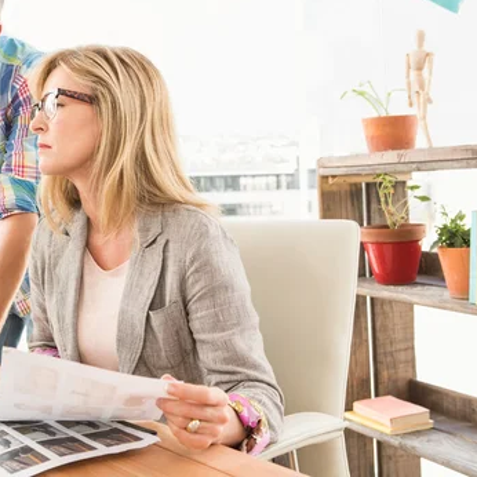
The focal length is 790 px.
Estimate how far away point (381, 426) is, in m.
2.576
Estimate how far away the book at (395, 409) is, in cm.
257.8
